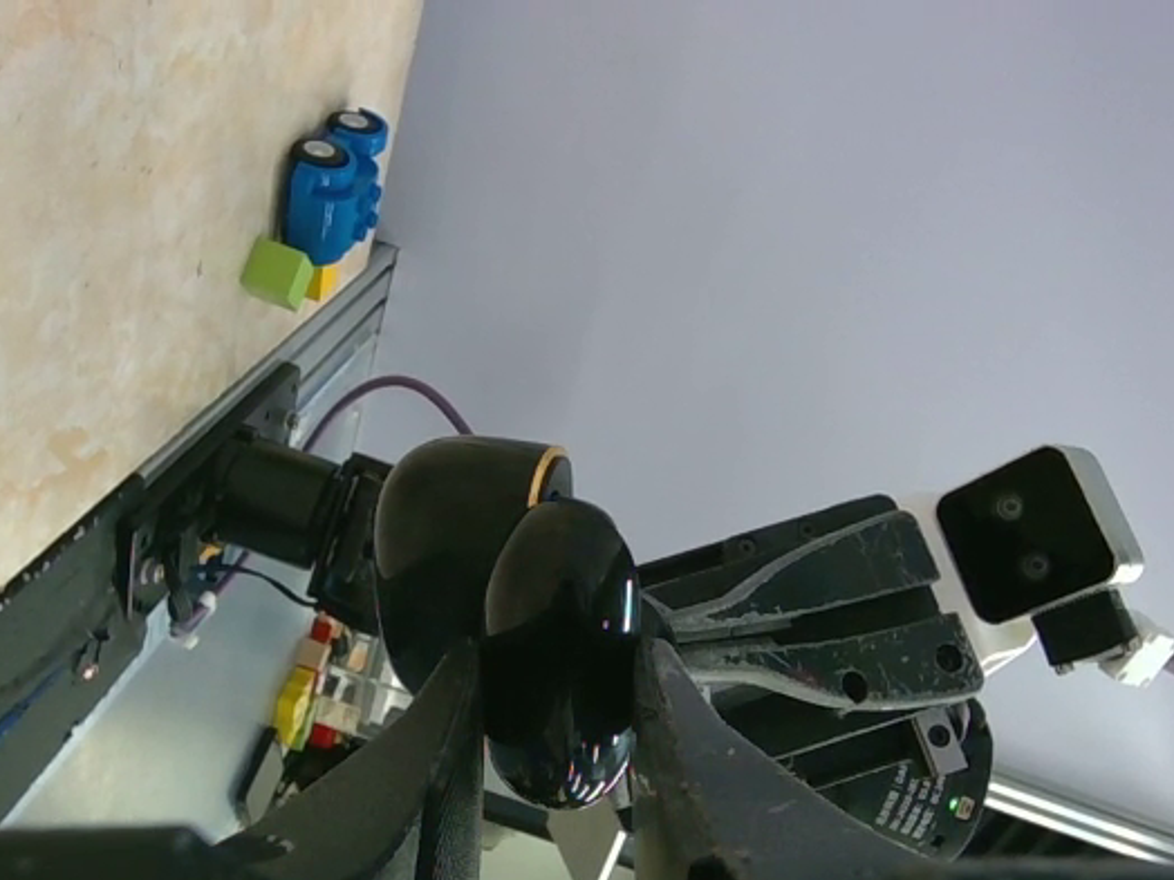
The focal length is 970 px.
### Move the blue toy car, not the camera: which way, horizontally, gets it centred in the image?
Right.

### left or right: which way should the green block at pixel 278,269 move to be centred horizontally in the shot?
Right.

